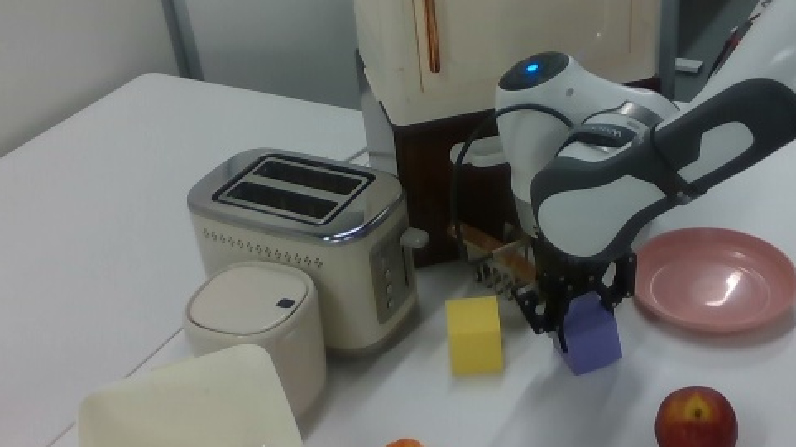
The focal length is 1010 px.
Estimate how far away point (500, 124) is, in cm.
94.6
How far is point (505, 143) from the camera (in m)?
0.954
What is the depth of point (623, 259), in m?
1.083
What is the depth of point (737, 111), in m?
0.728
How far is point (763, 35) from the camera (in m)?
0.729
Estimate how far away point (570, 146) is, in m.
0.874
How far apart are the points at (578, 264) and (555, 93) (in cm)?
20.4
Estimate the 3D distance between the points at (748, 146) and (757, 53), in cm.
6.7
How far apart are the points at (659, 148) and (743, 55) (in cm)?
9.2
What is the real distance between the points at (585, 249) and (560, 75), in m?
0.163
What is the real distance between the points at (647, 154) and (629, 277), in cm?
33.6
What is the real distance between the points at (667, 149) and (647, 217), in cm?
6.9
